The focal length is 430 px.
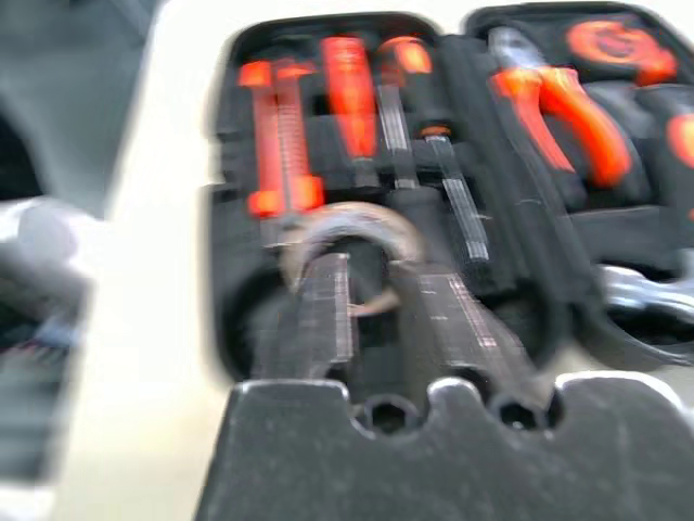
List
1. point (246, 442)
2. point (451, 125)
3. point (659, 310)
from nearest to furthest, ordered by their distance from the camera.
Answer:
point (246, 442), point (659, 310), point (451, 125)

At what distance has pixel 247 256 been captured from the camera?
186mm

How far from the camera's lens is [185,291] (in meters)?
0.20

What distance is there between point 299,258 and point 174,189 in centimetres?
10.5

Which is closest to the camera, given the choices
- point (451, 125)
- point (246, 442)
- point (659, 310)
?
point (246, 442)

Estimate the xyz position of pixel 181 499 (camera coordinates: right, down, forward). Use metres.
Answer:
(-0.059, 0.090, 0.157)

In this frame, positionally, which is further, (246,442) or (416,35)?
(416,35)

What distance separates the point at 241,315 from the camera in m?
0.18

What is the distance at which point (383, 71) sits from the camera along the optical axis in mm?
243

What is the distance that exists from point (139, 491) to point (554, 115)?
0.862ft

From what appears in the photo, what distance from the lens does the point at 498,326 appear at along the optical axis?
0.247 ft

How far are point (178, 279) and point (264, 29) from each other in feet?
0.51

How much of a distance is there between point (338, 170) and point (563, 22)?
192mm

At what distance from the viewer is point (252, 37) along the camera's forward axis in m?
0.25

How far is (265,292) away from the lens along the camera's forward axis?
184mm

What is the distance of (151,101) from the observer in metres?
0.27

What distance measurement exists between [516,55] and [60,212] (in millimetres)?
398

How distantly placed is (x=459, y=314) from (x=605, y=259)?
0.430ft

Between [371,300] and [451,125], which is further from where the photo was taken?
[451,125]

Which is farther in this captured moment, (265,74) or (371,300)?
(265,74)

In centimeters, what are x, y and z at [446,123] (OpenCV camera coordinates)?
(5.5, -7.0, 22.2)

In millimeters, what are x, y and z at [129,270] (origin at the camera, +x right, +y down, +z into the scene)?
(-104, 7, 210)

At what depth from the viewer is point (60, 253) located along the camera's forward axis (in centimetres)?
37.7
